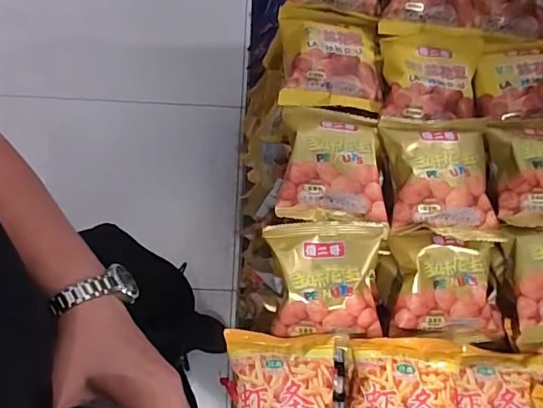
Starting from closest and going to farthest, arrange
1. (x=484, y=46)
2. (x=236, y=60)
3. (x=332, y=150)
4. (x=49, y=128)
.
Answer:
(x=332, y=150) < (x=484, y=46) < (x=49, y=128) < (x=236, y=60)

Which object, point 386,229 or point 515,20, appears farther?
point 515,20

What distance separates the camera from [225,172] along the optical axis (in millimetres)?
1538

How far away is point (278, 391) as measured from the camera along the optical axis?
0.321 m

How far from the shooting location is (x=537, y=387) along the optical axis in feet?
1.100

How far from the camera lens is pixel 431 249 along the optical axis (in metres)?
0.369

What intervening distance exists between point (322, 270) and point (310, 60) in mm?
164

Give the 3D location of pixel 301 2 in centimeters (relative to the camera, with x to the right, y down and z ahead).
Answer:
(2.3, -16.7, 40.1)

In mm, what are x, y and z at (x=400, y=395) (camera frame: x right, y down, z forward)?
(83, 125, 328)

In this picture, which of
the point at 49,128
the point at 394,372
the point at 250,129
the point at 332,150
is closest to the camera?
the point at 394,372

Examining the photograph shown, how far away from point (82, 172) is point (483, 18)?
139.7 cm

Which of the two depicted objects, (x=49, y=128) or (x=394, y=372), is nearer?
(x=394, y=372)

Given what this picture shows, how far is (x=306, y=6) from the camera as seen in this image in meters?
0.403

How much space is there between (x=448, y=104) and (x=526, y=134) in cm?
6.3

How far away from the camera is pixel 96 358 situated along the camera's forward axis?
1.043 feet

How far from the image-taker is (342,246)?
356mm

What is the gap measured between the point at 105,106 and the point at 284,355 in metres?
1.366

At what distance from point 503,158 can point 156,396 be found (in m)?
0.311

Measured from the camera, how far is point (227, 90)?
193.1cm

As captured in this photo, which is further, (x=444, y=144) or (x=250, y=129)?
(x=250, y=129)

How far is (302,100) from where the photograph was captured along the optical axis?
0.387 metres

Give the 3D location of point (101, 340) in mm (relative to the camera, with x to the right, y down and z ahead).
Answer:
(-118, 93, 330)

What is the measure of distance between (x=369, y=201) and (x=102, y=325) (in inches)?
8.30
